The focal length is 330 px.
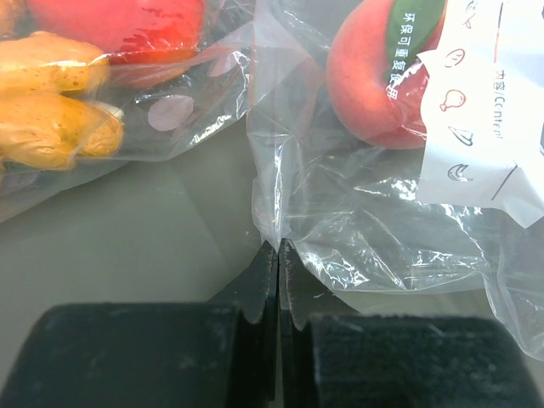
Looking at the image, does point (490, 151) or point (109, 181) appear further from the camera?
point (109, 181)

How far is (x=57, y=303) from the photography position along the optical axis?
0.442 ft

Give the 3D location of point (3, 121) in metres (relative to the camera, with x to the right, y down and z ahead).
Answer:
(-0.088, -0.027, 0.106)

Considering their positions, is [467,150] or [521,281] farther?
[521,281]

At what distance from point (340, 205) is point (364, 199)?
0.012m

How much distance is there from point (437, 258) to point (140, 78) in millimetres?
161

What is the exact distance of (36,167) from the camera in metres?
0.113

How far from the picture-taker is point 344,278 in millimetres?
156

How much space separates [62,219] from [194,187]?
0.197ft

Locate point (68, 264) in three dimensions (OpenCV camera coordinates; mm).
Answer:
(-89, 26, 141)

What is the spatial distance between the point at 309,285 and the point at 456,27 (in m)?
0.089

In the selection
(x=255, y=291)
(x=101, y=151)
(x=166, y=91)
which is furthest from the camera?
(x=166, y=91)

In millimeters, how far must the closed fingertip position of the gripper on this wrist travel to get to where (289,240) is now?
7

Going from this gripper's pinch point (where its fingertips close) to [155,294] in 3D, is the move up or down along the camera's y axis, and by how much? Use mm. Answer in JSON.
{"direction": "down", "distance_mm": 19}

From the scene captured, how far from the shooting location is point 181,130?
15.9 centimetres

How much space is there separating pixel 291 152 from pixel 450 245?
90mm

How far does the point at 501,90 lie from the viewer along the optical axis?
95mm

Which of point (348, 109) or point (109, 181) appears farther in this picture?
point (109, 181)

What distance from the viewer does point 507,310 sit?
15.9 cm

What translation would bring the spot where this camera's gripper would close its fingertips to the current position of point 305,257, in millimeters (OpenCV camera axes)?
(13, 6, 5)

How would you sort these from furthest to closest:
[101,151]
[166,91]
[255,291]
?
[166,91] → [101,151] → [255,291]

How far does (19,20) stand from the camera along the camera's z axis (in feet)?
0.415

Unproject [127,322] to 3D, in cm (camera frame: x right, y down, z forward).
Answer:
(-1.5, 1.2, 3.3)

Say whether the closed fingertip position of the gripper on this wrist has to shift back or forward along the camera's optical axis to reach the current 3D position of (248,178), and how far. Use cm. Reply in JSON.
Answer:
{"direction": "forward", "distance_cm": 2.0}

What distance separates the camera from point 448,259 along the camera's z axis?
0.162 meters

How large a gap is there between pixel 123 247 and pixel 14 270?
44 millimetres

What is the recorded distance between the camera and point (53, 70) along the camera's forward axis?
0.393 ft
